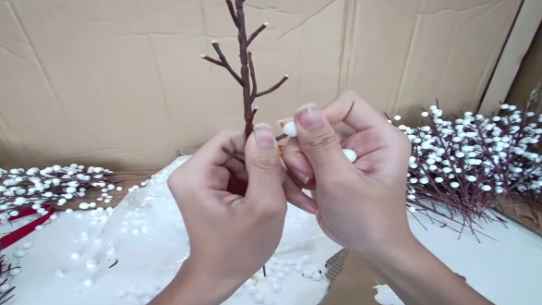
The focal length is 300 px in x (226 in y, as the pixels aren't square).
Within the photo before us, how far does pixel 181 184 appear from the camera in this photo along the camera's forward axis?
136mm

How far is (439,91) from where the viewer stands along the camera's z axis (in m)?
0.67

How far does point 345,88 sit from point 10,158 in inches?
29.15

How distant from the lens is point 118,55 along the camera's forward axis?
53.5 centimetres

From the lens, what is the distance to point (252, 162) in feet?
0.47

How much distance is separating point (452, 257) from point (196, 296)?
39.8 centimetres

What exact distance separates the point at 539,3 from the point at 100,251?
910mm

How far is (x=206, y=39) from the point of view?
0.54 m

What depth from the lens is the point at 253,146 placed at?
0.491 feet

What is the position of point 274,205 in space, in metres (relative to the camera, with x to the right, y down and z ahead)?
(0.001, 0.033, 0.138)

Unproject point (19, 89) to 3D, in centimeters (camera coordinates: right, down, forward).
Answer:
(-47.9, -15.9, 53.6)

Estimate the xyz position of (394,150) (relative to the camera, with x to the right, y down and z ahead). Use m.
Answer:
(0.060, -0.001, 0.153)

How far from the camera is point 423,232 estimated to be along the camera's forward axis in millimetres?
453

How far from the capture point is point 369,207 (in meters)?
0.14

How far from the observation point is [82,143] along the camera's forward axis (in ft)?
1.99
